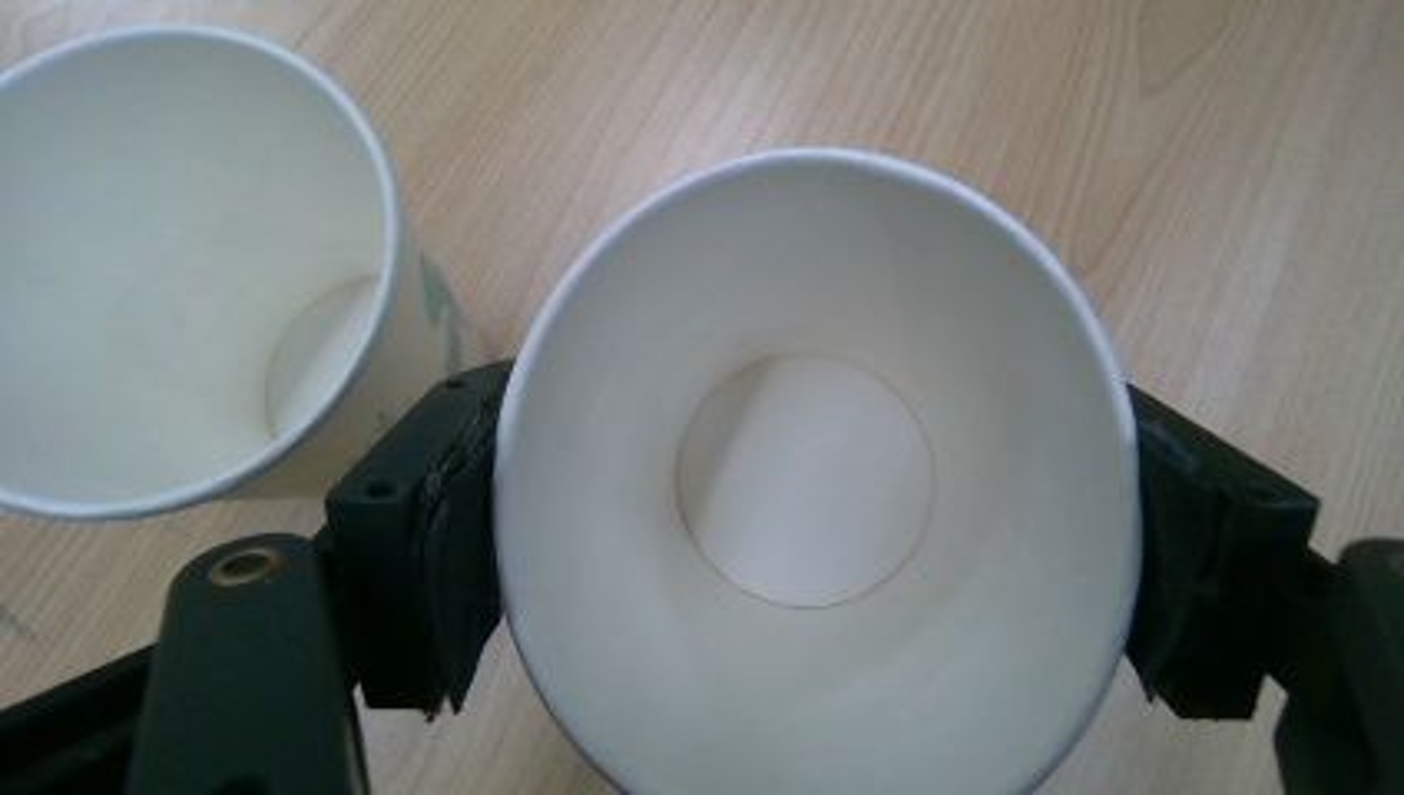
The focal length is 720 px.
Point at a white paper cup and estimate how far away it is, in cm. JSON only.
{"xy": [816, 488], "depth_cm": 13.5}
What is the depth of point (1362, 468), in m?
0.170
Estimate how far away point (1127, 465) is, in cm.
7.8
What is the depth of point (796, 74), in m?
0.194
